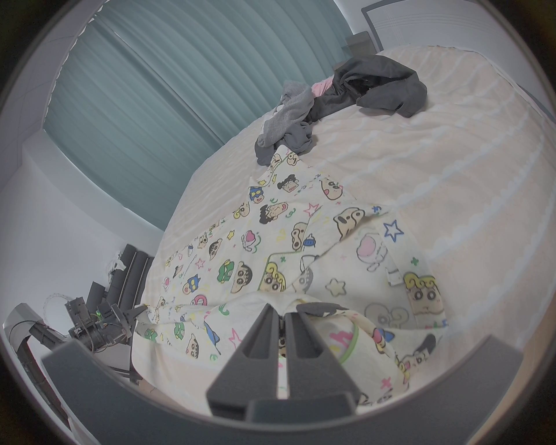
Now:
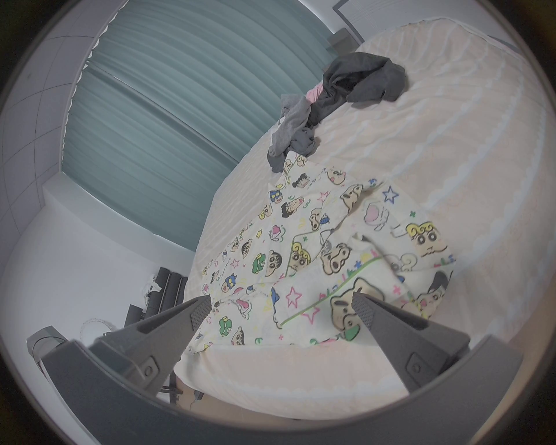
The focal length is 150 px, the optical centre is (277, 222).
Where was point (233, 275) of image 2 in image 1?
[196, 277]
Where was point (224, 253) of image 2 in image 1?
[190, 247]
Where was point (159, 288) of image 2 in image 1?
[123, 267]
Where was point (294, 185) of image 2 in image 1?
[279, 186]
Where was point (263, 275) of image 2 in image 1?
[229, 290]
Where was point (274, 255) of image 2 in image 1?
[243, 268]
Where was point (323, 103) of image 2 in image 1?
[328, 100]
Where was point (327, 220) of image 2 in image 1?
[312, 242]
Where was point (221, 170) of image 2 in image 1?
[204, 150]
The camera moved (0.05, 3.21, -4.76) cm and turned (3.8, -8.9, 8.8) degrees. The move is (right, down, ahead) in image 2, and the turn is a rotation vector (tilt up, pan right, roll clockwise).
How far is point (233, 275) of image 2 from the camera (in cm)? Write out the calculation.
Match in image 1: (196, 277)
Lens distortion: too large to triangulate
Depth by eye: about 37.6 cm
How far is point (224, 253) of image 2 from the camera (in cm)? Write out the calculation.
Match in image 1: (190, 247)
Lens distortion: too large to triangulate
Depth by eye: about 46.8 cm
